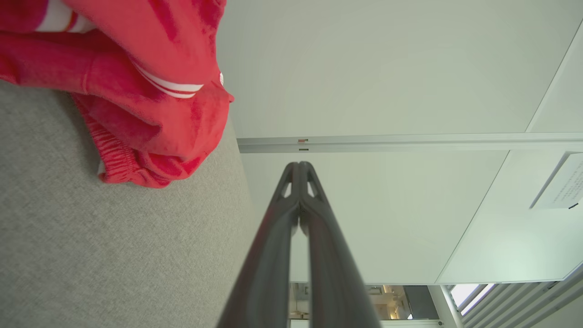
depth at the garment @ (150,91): 13.5 centimeters
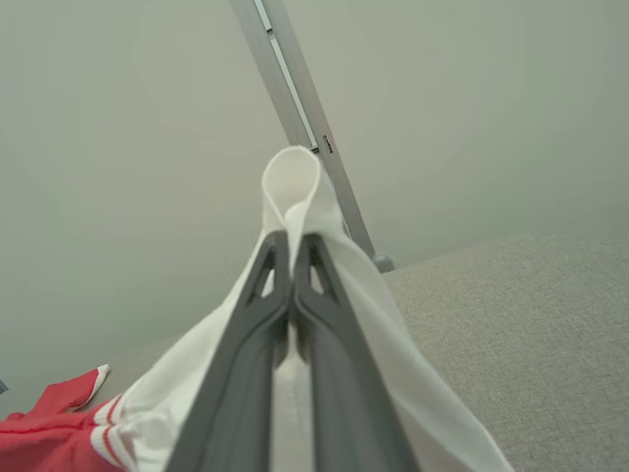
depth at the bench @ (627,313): 35.1 centimeters
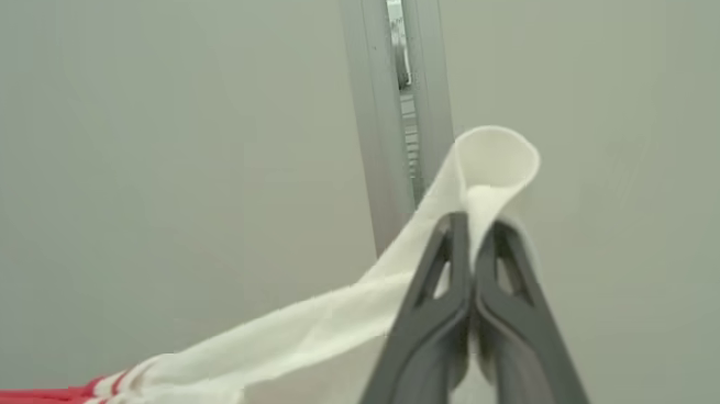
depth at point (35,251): 61.1 centimeters
